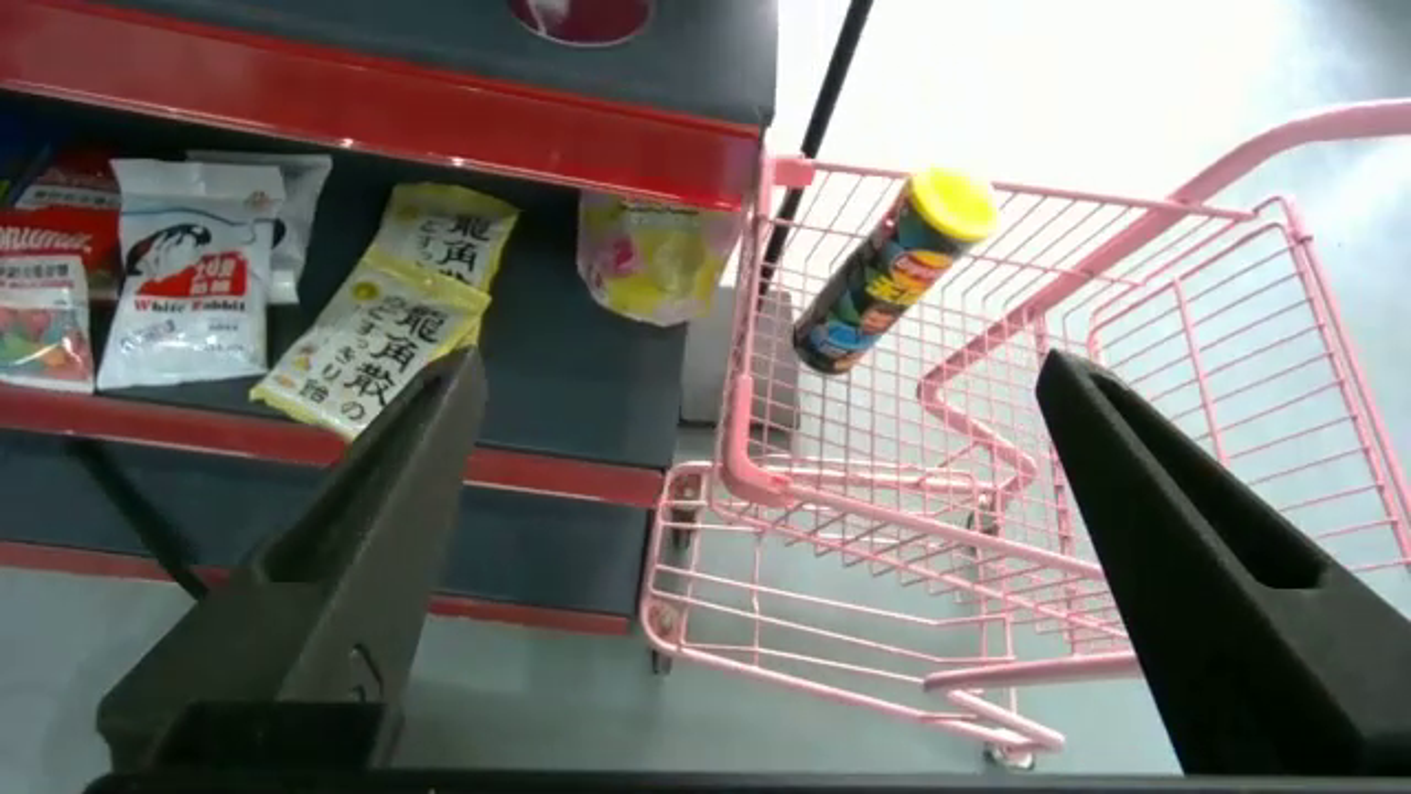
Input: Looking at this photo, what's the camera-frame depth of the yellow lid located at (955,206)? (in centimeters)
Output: 48.1
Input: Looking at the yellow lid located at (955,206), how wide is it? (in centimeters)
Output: 6.4
